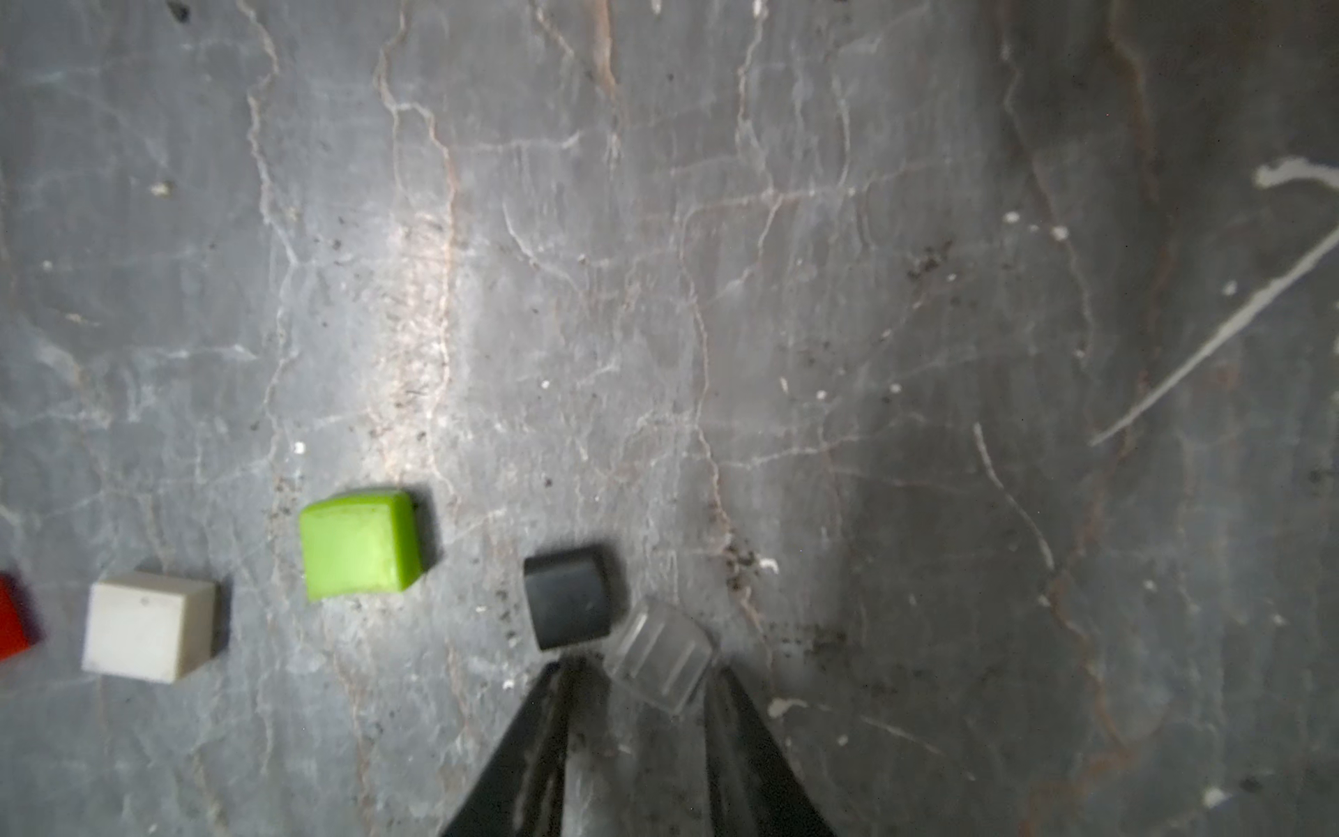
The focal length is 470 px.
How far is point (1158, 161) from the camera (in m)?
0.089
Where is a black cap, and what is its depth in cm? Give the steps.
Location: (569, 598)
Edges: (528, 605), (609, 587)
Apparent size = √((609 − 528)² + (605 − 587)²) = 83 px
Physical size ≈ 1.6 cm
Depth = focal length × physical size / apparent size = 470 × 1.6 / 83 = 9.1 cm
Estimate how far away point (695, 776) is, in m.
0.099
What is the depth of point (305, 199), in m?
0.090
